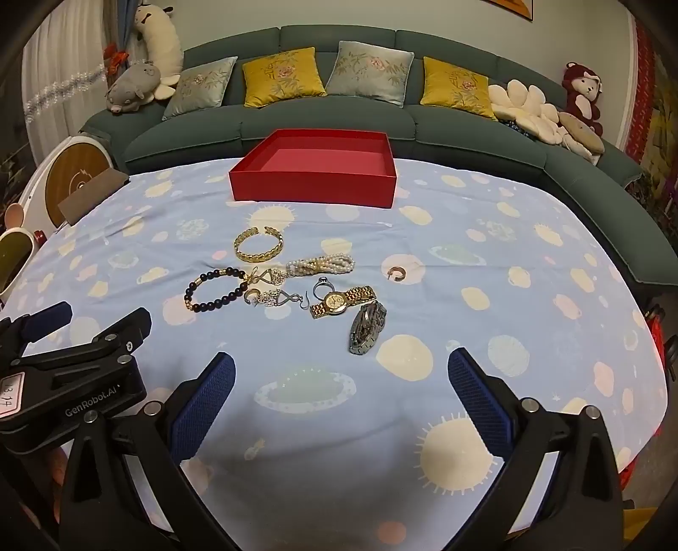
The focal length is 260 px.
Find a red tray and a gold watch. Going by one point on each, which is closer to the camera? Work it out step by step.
Red tray: at (316, 157), depth ≈ 48.4 cm
Gold watch: at (335, 303), depth ≈ 23.4 cm
Depths: 23.4 < 48.4
Closer to the camera: gold watch
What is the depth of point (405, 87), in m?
1.074
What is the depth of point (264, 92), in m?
1.038
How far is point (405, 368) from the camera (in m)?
0.193
